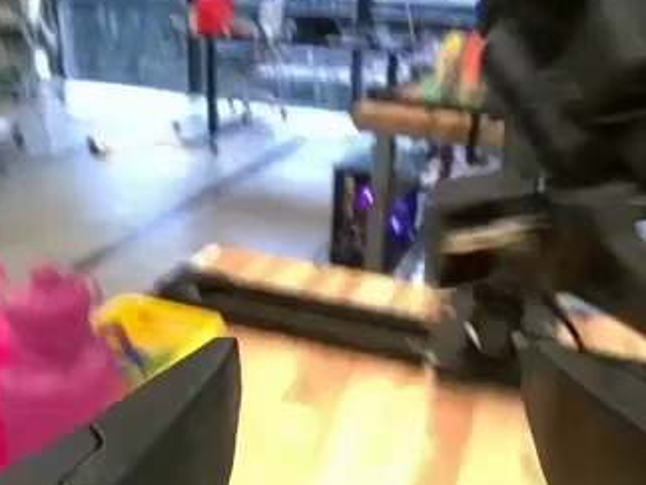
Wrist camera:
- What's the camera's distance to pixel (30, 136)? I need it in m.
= 4.45
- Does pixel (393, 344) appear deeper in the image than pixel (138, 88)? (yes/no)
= no
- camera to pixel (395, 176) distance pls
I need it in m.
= 2.09
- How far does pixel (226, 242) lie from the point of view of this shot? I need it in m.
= 3.10
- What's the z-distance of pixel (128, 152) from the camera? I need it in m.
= 4.42
